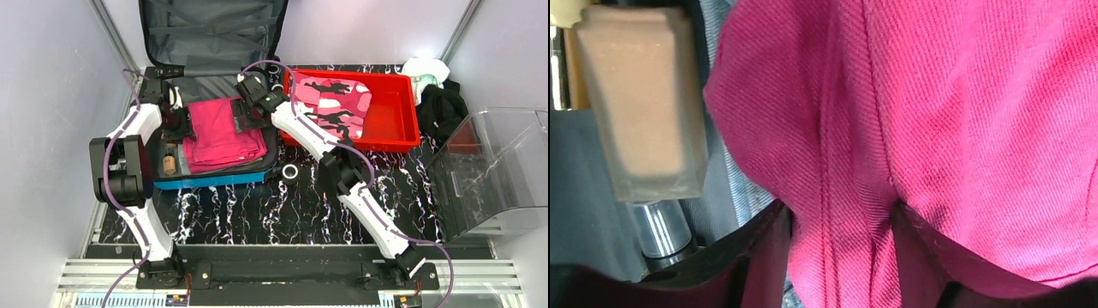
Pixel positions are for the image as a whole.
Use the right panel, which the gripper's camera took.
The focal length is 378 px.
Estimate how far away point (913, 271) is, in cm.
11.1
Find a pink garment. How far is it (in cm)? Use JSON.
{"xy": [974, 70], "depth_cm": 12.8}
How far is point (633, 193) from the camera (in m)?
0.14
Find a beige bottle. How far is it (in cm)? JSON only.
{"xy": [641, 99], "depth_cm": 13.1}
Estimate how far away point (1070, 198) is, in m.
0.16
